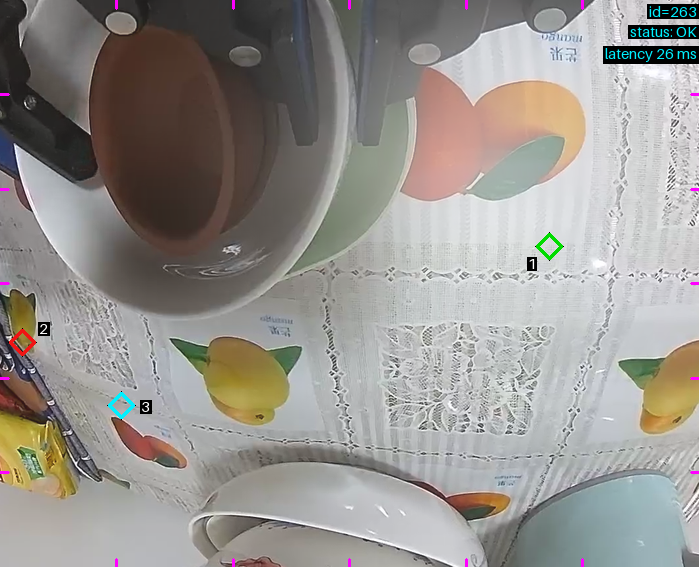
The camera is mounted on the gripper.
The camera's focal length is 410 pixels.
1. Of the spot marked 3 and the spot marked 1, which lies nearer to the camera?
I'd say the spot marked 1.
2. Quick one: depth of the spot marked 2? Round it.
It's about 29 cm away.
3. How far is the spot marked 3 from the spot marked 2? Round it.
That's roughly 13 cm.
